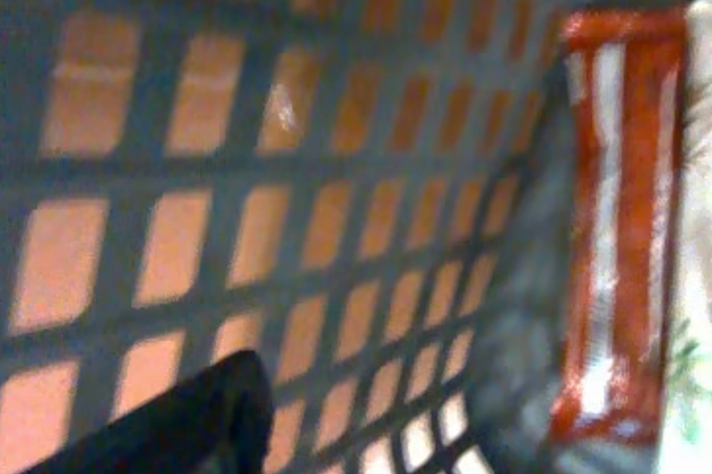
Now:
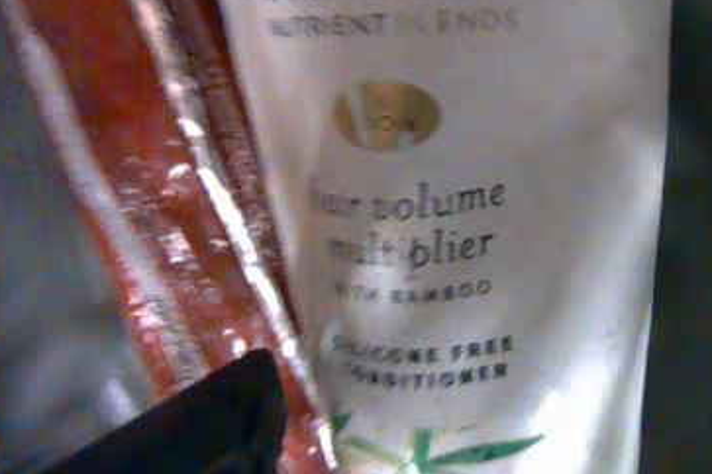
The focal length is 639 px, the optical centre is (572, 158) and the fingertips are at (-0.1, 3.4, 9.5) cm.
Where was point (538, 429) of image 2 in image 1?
out of view
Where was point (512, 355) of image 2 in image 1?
out of view
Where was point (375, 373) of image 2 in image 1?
out of view
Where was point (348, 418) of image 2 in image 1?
[703, 342]
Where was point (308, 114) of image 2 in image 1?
out of view
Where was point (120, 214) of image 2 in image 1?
[611, 249]
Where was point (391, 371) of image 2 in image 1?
out of view
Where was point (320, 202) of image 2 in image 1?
out of view
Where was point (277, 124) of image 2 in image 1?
[702, 222]
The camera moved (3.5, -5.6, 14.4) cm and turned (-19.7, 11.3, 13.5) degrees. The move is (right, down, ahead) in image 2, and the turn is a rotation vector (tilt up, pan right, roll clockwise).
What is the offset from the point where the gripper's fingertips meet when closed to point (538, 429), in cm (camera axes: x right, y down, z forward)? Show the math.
In image 1: out of view, so can't triangulate
Depth ~ 9.1 cm
Right of the camera = (x - centre x) * depth / focal length = (538 - 572) * 9.1 / 639 = -0.5 cm
Down from the camera = (y - centre y) * depth / focal length = (429 - 158) * 9.1 / 639 = 3.9 cm
From the fingertips = (right, down, depth) - fingertips = (-0.5, 3.9, 9.1) - (-0.1, 3.4, 9.5) = (-0.4, 0.5, -0.4) cm
Is that point where the fingertips would close? yes
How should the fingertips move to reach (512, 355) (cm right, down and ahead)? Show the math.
In image 1: out of view, so can't triangulate
Depth ~ 8.6 cm
Right of the camera = (x - centre x) * depth / focal length = (512 - 572) * 8.6 / 639 = -0.8 cm
Down from the camera = (y - centre y) * depth / focal length = (355 - 158) * 8.6 / 639 = 2.7 cm
From the fingertips = (right, down, depth) - fingertips = (-0.8, 2.7, 8.6) - (-0.1, 3.4, 9.5) = (-0.7, -0.7, -0.9) cm
Is that point where the fingertips would close? maybe
